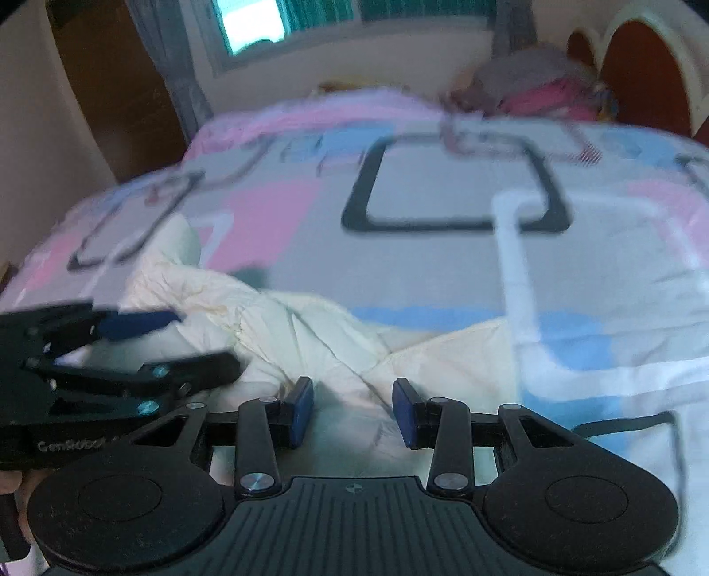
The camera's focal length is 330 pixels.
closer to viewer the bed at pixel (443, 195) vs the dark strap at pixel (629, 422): the dark strap
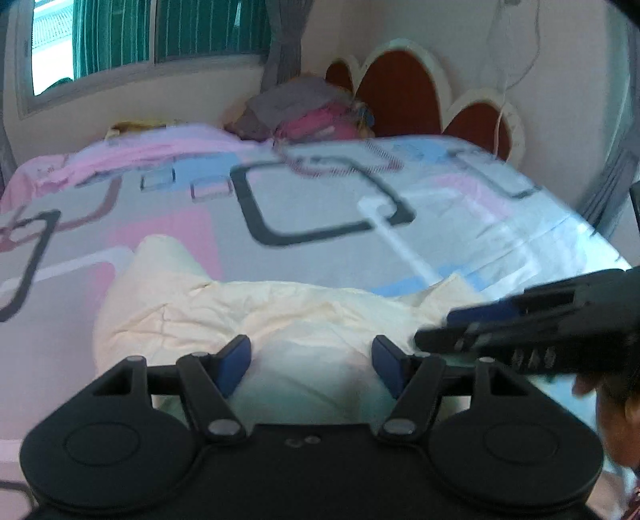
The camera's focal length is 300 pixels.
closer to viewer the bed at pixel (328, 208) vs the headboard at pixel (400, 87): the bed
